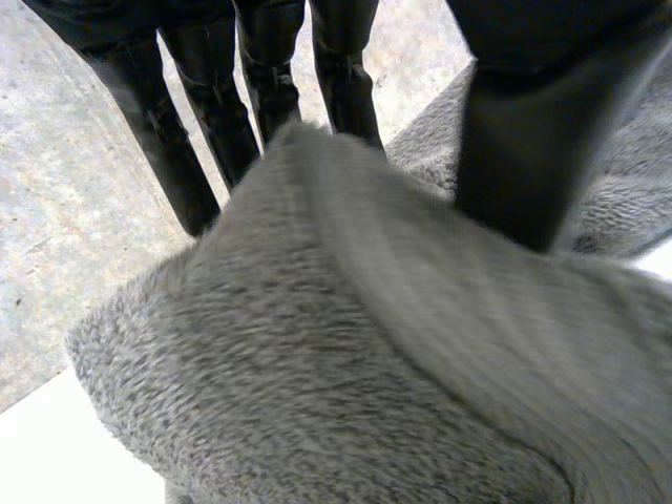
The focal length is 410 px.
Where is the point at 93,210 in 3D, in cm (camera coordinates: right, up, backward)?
(-30.8, 5.7, -51.8)

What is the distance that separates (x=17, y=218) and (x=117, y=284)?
132mm

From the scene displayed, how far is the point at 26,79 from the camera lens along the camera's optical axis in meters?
0.476

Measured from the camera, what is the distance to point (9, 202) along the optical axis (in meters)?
0.475

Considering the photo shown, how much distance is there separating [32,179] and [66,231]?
7.0cm

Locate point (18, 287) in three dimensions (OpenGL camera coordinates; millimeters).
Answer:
(-378, -38, -484)

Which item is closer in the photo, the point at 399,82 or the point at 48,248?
the point at 48,248

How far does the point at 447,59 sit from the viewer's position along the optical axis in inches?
31.28

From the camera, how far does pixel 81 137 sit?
1.660 feet

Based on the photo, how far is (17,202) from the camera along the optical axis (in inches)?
18.84

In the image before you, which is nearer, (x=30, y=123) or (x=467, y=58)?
(x=30, y=123)

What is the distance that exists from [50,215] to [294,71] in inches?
15.55

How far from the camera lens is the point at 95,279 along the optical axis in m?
0.524

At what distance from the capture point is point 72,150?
1.649ft

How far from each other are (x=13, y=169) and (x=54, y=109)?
85 mm

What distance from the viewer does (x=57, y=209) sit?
49.9 centimetres

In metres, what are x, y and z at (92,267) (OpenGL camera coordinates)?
(-0.311, -0.015, -0.521)

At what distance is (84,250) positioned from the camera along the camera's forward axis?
1.692 feet

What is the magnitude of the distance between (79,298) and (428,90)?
671 millimetres

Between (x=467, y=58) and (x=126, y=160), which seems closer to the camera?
(x=126, y=160)

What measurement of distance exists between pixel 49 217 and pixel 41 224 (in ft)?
0.038
